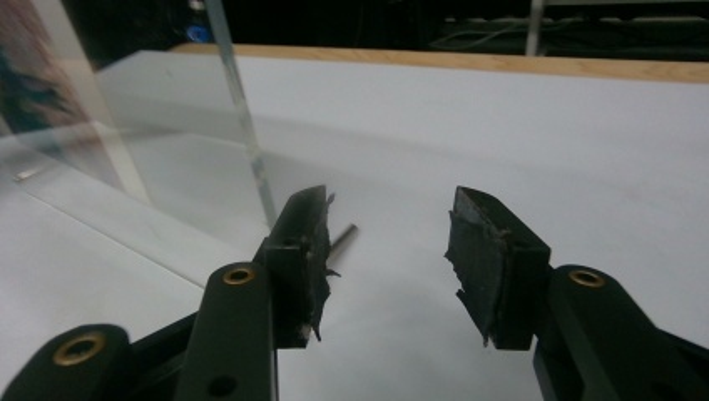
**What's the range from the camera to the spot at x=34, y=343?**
I'd say 0.201 m.

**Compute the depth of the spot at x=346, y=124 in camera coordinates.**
Estimated at 0.303 m.

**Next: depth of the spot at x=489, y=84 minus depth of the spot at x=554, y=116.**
Roughly 0.048 m.

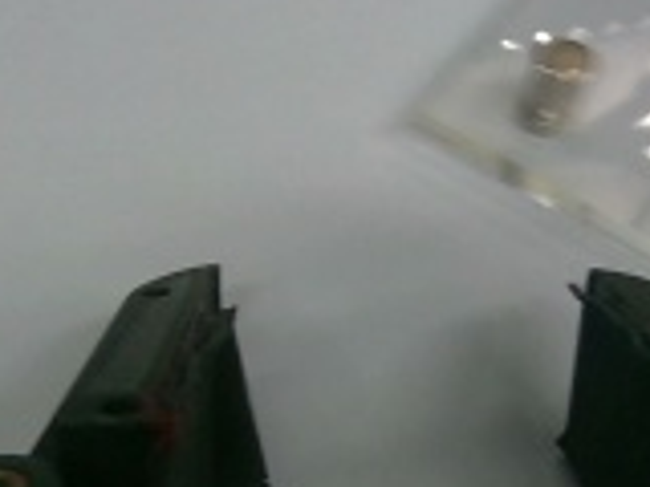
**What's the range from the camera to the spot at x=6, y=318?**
I'd say 0.146 m.

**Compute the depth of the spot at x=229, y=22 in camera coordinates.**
Estimated at 0.175 m.

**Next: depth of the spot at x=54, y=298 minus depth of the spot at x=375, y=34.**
Roughly -0.027 m.

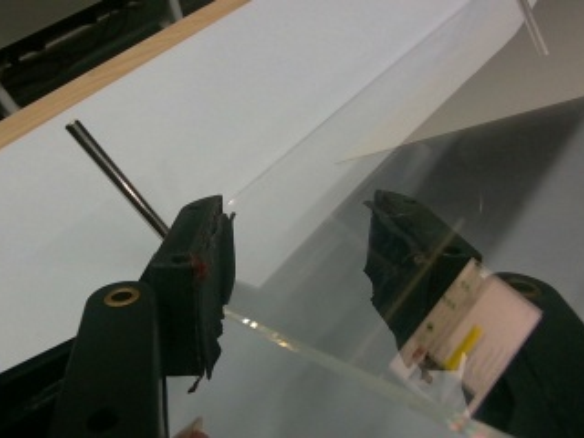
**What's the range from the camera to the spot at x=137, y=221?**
I'd say 0.193 m.

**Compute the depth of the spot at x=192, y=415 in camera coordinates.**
Estimated at 0.133 m.

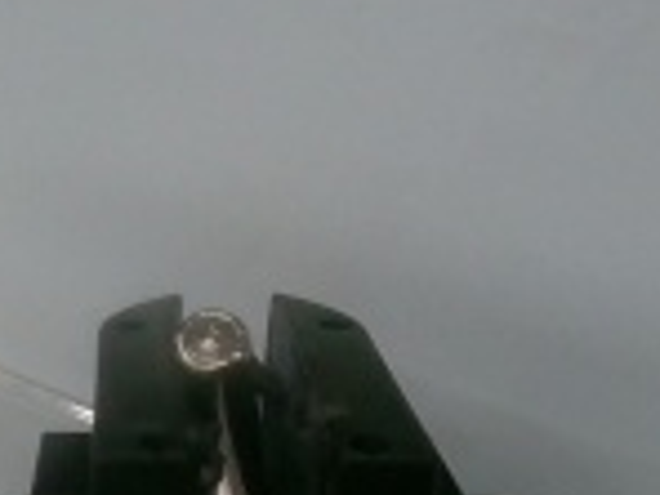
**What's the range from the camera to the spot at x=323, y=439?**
I'd say 0.079 m.

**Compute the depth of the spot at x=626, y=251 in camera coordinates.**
Estimated at 0.167 m.

